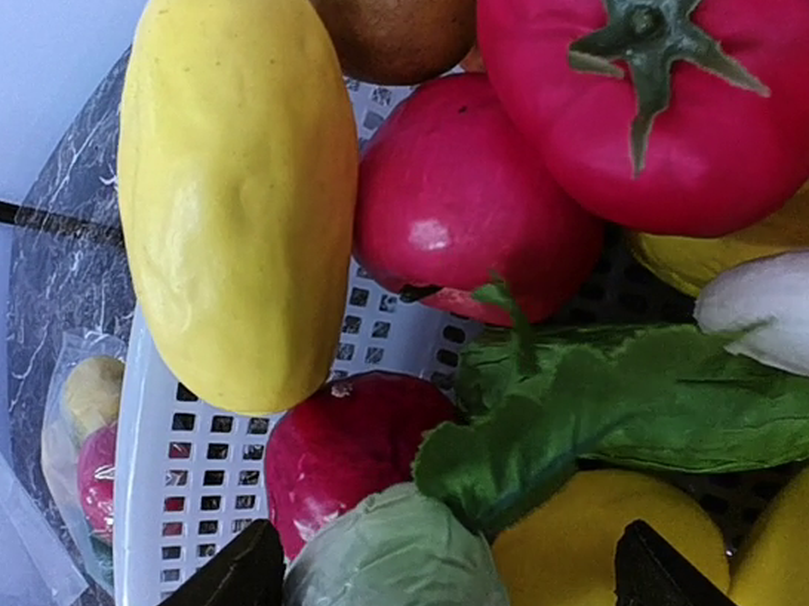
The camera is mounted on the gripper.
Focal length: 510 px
Query: Is the gripper going to be short of the white basket near (181, 486) even after moving 20 mm in the direction it points?
[A] No
[B] Yes
Result: [B]
Query: For the food near (677, 71), what's the left/right correction for the gripper?
[A] right 35 mm
[B] left 35 mm
Result: [A]
Query: From the gripper's perspective, how far above or below its aim is the food near (677, 71)?
[A] up 89 mm
[B] down 89 mm
Result: [A]
Query: Could you work out how far sideways the hand needs to shift to line up with the pale green ball near (396, 583)? (Unit: mm)
Result: left 9 mm
Query: what sideways move puts the gripper in line with the white basket near (181, 486)?
[A] left 91 mm
[B] right 91 mm
Result: [A]
Query: How much distance separates the camera from the pale green ball near (396, 583)?
[A] 117 mm
[B] 284 mm
[C] 182 mm
[D] 75 mm
Result: [D]
